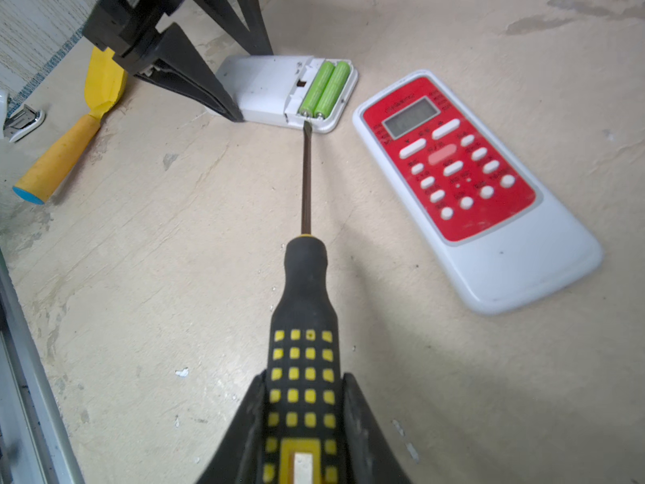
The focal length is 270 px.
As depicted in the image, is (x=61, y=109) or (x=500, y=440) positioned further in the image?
(x=61, y=109)

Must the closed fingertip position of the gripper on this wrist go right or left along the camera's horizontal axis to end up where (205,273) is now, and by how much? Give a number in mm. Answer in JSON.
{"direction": "left", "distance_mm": 72}

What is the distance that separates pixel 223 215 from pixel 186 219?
0.035 meters

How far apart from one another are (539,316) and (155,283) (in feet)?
0.736

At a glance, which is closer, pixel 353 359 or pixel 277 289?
pixel 353 359

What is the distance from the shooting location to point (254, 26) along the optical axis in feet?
0.671

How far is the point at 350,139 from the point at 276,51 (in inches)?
5.03

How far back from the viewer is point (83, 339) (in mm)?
191

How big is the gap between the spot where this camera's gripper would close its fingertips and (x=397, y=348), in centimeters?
6.0

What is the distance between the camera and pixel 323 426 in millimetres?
70

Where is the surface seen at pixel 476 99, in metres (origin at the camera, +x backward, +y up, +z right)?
(-0.171, 0.080, 0.092)

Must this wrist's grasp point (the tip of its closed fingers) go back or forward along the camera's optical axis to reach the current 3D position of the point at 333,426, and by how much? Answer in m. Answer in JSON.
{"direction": "back", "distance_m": 0.024}

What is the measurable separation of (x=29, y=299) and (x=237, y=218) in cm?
21.3

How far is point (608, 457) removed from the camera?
10.7 cm

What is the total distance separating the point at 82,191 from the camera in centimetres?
25.5

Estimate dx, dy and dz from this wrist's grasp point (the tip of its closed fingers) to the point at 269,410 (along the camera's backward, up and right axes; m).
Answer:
(0.022, 0.007, -0.006)

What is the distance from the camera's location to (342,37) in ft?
0.735

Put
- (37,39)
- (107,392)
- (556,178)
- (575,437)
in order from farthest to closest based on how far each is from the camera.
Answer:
(37,39) > (107,392) > (556,178) > (575,437)

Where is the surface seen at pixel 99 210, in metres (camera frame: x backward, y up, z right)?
(-0.237, 0.027, -0.207)

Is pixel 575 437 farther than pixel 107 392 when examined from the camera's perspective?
No

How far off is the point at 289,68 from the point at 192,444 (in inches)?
9.30

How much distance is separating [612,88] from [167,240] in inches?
11.11

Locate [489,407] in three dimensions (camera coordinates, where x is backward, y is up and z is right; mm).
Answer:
(-119, -64, 68)

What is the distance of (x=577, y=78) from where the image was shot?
0.520ft

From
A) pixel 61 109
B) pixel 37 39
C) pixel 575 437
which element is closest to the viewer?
pixel 575 437

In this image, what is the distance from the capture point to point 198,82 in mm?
176

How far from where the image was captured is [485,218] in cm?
12.9
